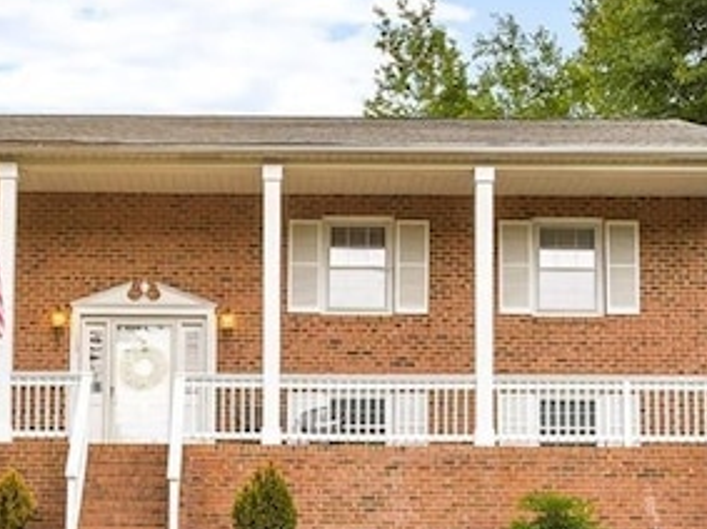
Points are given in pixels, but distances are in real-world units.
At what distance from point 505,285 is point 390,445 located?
152 inches

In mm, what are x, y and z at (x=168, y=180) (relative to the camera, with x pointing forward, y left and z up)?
(16461, 2259, 1022)

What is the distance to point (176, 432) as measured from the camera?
13926 mm

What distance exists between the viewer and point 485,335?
14845 millimetres

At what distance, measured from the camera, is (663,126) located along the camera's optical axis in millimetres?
18150

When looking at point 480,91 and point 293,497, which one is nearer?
point 293,497

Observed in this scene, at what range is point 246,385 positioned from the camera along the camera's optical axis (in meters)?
14.7

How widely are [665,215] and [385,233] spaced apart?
3.51 m

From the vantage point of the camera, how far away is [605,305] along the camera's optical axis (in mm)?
17369

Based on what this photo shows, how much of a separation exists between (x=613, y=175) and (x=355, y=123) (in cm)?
376

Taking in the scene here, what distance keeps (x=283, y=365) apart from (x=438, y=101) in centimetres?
2021

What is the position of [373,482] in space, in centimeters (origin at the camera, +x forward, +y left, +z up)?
(1402, -20, -226)

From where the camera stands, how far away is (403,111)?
120ft

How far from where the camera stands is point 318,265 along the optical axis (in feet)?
56.5

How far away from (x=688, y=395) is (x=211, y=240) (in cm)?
603

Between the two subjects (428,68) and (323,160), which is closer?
(323,160)

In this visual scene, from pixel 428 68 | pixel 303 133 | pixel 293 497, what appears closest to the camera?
pixel 293 497

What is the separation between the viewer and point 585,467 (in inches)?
562

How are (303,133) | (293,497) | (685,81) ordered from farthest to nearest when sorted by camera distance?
(685,81), (303,133), (293,497)

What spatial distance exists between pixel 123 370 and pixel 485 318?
4.66 meters

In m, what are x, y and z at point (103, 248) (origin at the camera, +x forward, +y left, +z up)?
(16.84, 3.14, 0.21)

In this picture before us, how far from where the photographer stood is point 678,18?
24085 millimetres

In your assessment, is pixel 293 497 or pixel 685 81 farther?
pixel 685 81
